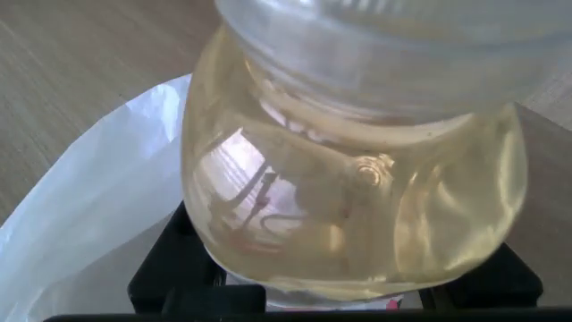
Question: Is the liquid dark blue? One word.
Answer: Yellow

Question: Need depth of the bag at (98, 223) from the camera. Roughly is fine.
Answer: 22 cm

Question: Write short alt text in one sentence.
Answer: Close-up of a see-through container holding yellowish liquid, next to crumpled white plastic.

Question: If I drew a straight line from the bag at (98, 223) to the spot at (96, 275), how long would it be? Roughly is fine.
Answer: 4 cm

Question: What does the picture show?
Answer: A clear, rounded container of pale yellow liquid is seen up close above black gripper parts, with a whitish plastic sheet or bag beside it on a brown surface.

